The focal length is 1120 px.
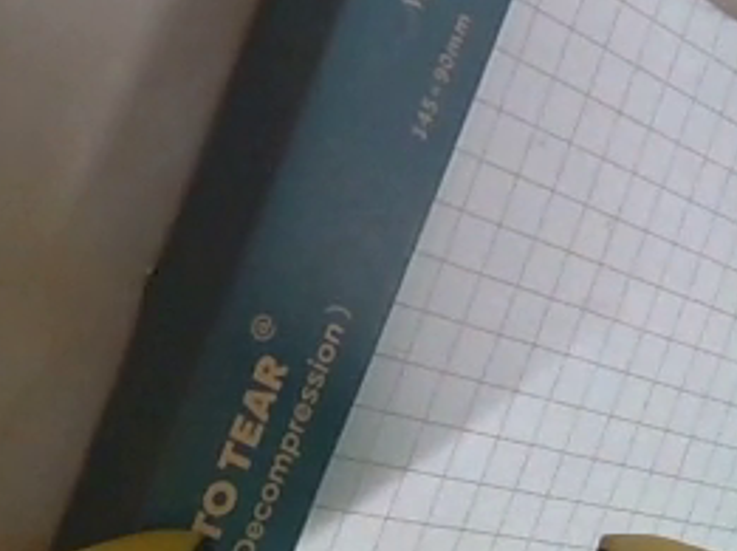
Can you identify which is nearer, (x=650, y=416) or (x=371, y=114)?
(x=371, y=114)

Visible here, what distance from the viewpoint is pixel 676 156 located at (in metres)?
0.120

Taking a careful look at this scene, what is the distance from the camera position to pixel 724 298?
0.131 metres

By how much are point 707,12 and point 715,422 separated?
0.050 m

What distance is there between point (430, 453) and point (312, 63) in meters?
0.042

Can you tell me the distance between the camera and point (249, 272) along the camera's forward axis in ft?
0.303

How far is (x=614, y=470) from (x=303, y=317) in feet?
0.163

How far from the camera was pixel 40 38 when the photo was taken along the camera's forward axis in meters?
0.089

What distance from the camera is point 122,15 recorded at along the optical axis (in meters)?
0.093

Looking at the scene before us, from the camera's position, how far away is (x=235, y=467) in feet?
0.318

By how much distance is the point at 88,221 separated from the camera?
0.316ft

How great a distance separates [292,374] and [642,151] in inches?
1.80

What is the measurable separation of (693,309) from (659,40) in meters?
0.032

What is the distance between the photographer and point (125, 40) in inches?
3.68

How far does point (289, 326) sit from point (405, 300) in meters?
0.013

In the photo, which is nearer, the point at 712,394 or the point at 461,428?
the point at 461,428

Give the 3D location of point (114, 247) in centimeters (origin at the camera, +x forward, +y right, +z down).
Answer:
(9.8, -2.2, -0.3)

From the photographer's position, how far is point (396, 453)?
0.109 metres

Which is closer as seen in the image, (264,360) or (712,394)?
(264,360)

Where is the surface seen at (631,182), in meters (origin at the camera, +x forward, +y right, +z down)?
(0.117, 0.028, -0.010)

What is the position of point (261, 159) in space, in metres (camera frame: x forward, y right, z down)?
(0.093, -0.009, -0.010)
